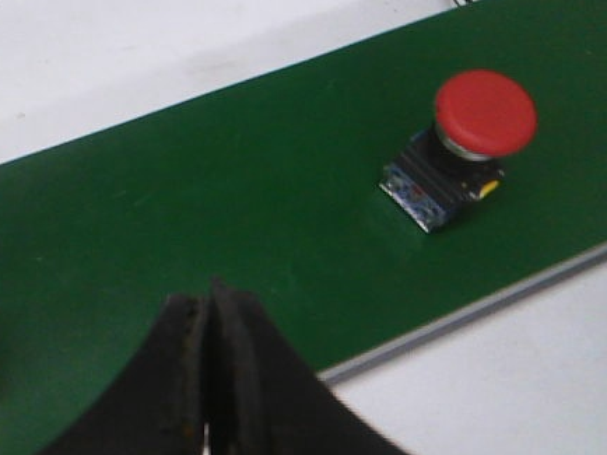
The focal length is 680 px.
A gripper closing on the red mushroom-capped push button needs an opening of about 3.6 centimetres.
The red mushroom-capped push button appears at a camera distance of 26.9 centimetres.
